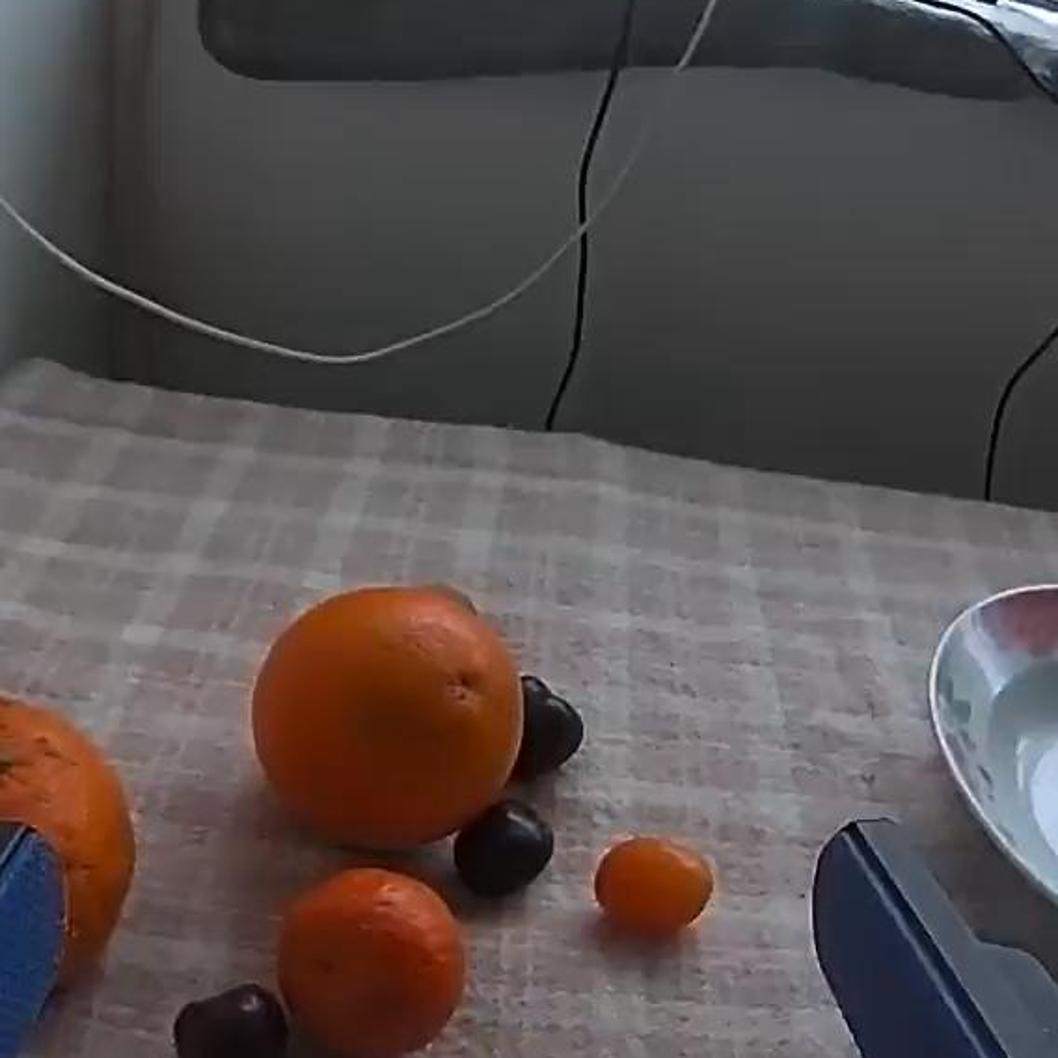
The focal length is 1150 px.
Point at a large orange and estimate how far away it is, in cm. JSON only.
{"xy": [384, 699], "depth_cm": 25.1}
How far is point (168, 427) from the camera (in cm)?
45.4
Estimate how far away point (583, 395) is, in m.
0.588
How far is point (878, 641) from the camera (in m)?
0.376
